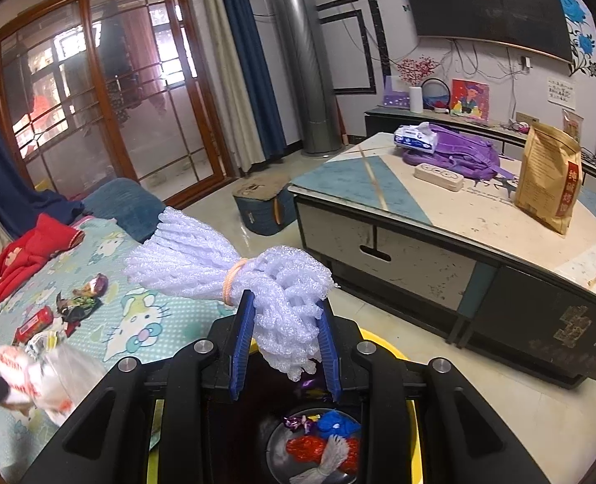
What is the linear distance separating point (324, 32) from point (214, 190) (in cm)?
179.2

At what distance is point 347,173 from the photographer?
2.697 ft

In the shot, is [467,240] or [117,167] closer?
[467,240]

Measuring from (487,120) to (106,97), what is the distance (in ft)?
8.827

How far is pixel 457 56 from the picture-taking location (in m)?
1.185

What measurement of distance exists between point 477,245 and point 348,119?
6.983 feet

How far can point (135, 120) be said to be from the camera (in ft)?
4.897

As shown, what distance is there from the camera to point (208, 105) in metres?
1.836

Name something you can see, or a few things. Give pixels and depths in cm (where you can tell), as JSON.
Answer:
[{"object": "bin", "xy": [402, 358]}, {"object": "low table", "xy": [452, 221], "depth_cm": 52.6}]

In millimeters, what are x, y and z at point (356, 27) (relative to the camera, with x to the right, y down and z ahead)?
(532, -1815, 1553)

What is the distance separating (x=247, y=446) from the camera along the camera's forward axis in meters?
0.319

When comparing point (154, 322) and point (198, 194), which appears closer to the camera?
point (154, 322)

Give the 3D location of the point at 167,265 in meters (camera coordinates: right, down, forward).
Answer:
(-0.081, 0.015, 0.143)

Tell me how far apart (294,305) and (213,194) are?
208.9 centimetres

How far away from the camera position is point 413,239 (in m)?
0.590

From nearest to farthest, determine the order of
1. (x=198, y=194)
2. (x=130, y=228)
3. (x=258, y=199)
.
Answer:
(x=130, y=228) → (x=258, y=199) → (x=198, y=194)

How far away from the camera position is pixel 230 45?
1463mm

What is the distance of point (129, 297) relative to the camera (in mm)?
283
